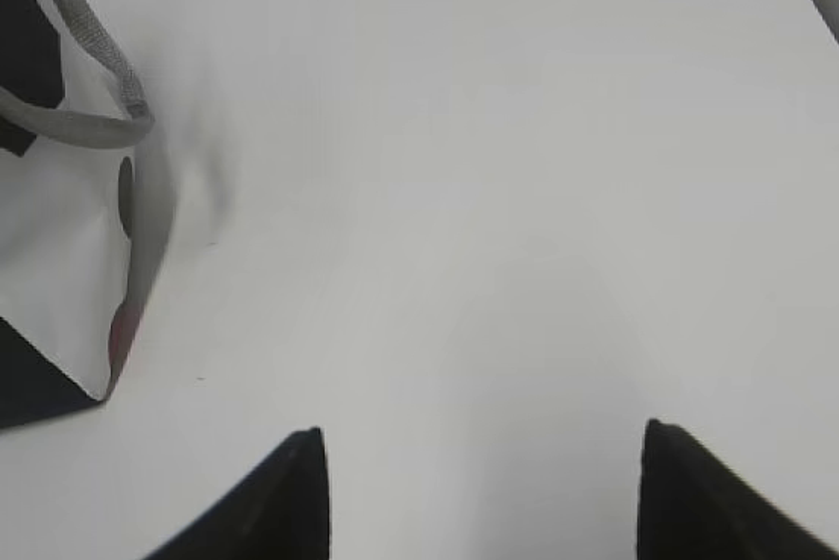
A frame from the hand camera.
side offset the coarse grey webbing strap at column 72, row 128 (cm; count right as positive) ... -18.7
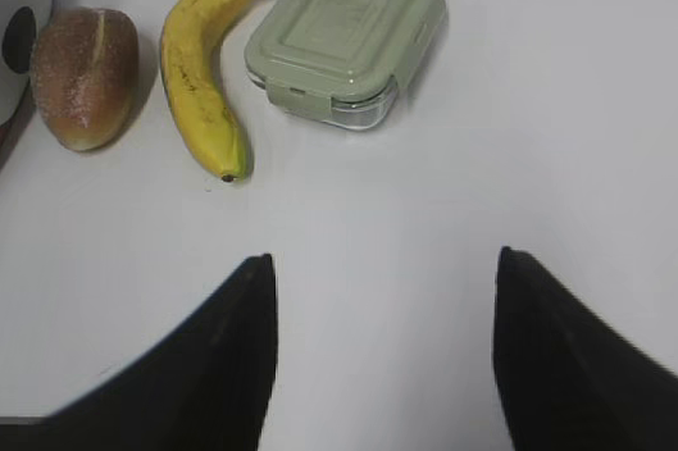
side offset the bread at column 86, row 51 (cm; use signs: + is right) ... -18.8
